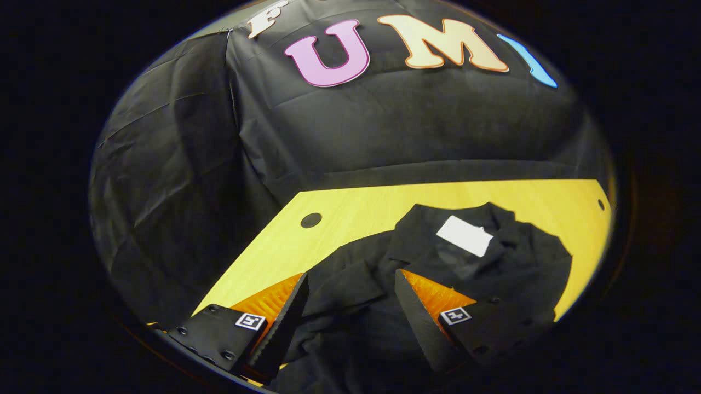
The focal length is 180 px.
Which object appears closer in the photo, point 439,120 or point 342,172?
point 439,120

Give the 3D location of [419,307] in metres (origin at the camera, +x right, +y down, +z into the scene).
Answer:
(0.044, 0.063, 0.087)

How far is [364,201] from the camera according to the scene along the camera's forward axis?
15.95 inches

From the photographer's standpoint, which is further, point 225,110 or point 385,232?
point 225,110

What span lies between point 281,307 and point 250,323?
0.029m

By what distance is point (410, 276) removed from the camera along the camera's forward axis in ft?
0.418

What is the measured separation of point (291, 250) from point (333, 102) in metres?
0.514

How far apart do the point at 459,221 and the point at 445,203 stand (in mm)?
62

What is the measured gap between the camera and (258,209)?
839 mm

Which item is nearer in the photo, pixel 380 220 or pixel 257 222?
pixel 380 220

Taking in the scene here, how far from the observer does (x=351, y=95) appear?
449 millimetres

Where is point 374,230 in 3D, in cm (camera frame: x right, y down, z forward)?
(5.1, 3.2, 31.6)

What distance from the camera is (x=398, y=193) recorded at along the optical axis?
39.2 centimetres

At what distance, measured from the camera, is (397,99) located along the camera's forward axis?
41.9 cm

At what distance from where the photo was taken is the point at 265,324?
6.8 cm

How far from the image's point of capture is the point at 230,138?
62.6 cm

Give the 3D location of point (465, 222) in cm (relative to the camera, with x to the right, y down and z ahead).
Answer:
(19.7, 1.5, 25.0)

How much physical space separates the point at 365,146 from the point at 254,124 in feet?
1.673

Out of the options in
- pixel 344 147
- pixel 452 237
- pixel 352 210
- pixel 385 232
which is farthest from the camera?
pixel 344 147

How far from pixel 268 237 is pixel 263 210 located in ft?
1.698

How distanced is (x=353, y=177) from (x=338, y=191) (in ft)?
0.606

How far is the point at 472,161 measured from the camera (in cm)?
45.4

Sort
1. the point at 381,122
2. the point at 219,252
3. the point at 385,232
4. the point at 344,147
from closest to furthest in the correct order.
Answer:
the point at 385,232 < the point at 381,122 < the point at 344,147 < the point at 219,252
